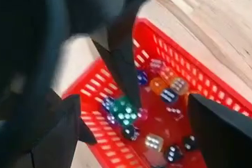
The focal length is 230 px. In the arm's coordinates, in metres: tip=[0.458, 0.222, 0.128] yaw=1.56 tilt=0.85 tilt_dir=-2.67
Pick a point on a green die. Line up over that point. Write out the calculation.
Green die: pixel (125, 109)
Going straight down, the gripper lands at: (138, 101)
Gap right in the image: about -0.062 m
Gap up in the image: about 0.017 m (as if seen from straight overhead; perspective puts the point's pixel below the landing spot)
Image right, in the arm's axes = (cos(yaw), sin(yaw)) = (cos(1.56), sin(1.56)) = (0.011, 1.000)
Image up, in the arm's axes = (-sin(yaw), cos(yaw)) = (-1.000, 0.011)
Move = gap right * image right + gap up * image up = -0.062 * (0.011, 1.000) + 0.017 * (-1.000, 0.011) = (-0.018, -0.062) m
Goal = tip + move = (0.458, 0.222) + (-0.018, -0.062) = (0.440, 0.160) m
Distance to move = sqrt((-0.018)^2 + (-0.062)^2) = 0.065 m
Already lined up (within 0.02 m)? 0.065 >= 0.02, so no
